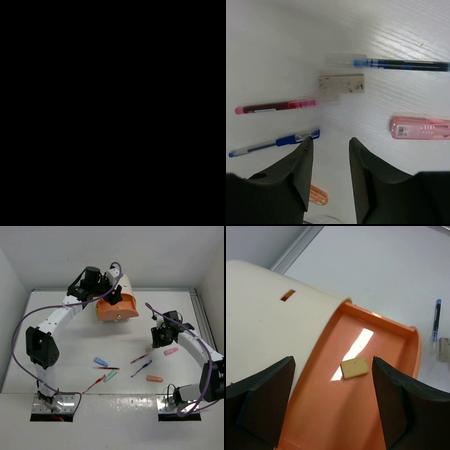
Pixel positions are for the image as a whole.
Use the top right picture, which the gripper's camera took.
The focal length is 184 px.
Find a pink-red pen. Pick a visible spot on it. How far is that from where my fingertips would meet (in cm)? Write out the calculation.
Where the fingertips would meet: at (330, 141), depth ~ 14.9 cm
Pink-red pen: at (282, 106), depth ~ 23.2 cm
Ahead = object depth - fingertip depth = 23.2 - 14.9 = 8.3 cm
Right of the fingertips ~ -6.3 cm
Down from the fingertips ~ -3.2 cm
Distance = sqrt(ahead**2 + right**2 + down**2) = sqrt(8.3**2 + (-6.3)**2 + (-3.2)**2) = 10.9 cm
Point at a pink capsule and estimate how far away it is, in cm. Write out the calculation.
Position in the image: (427, 128)
Edge pixels: (427, 140), (427, 117)
Size in the image = 140 - 117 = 23 px
Actual size ~ 2.7 cm
Depth = focal length * actual size / size in the image = 184 * 2.7 / 23 = 21.6 cm
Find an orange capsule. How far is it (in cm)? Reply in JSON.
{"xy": [317, 194], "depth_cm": 28.2}
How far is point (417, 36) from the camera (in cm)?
18.9
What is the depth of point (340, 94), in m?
0.223
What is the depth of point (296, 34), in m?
0.203
